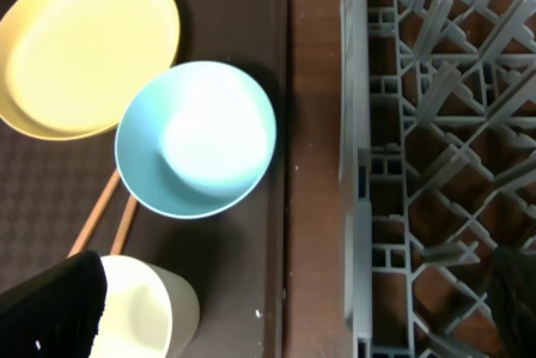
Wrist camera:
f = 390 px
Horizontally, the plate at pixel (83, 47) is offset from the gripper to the left.
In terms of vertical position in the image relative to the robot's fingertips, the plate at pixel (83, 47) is further up.
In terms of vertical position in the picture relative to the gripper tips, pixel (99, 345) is further down.
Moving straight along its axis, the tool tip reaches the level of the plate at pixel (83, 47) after 11.8 in.
